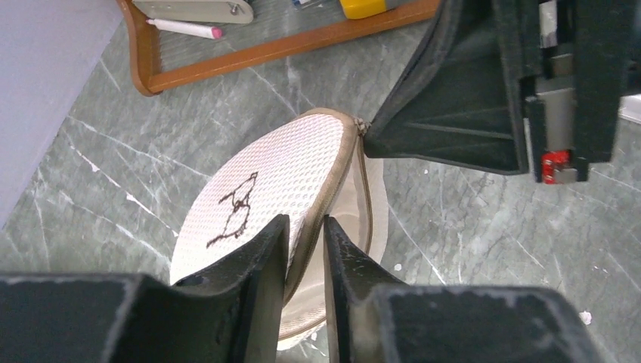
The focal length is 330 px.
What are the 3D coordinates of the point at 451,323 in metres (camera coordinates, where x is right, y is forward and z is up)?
(0.013, 0.032, -0.014)

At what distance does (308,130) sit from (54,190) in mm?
444

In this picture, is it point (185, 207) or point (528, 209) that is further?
point (185, 207)

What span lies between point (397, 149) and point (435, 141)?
21 mm

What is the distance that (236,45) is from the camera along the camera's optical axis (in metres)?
0.386

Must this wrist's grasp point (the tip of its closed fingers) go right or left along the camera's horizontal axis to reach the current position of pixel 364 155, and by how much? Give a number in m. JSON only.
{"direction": "right", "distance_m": 0.031}

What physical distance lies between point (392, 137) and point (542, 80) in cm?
7.2

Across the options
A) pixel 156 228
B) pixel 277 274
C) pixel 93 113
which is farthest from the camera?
pixel 93 113

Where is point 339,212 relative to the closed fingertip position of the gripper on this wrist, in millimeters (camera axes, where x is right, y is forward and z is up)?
(16, 25, 2)

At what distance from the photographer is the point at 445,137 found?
0.149m

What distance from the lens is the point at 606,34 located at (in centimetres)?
7.6

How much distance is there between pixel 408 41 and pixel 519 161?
0.253 meters

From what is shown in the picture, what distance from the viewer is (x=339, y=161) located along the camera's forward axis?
159 mm

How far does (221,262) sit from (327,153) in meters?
0.090

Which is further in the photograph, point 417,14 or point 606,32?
point 417,14

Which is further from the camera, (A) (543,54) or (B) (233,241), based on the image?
(B) (233,241)

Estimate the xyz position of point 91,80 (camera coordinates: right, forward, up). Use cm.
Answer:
(-31.7, 44.8, 14.3)

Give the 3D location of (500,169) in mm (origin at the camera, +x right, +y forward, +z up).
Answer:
(78, 139, 6)

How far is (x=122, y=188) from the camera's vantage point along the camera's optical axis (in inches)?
16.38

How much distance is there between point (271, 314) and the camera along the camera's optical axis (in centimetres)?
9.7

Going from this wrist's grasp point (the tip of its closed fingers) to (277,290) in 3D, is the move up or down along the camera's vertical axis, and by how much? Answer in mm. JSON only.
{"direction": "down", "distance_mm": 18}

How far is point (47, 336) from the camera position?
0.101 ft

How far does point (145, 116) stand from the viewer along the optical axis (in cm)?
41.8

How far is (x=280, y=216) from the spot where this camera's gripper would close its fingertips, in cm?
1.7

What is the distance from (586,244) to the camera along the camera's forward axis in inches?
11.06

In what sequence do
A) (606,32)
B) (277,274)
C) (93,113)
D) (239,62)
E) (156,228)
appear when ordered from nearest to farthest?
(606,32) < (277,274) < (239,62) < (156,228) < (93,113)

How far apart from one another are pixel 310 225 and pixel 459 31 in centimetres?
9.4
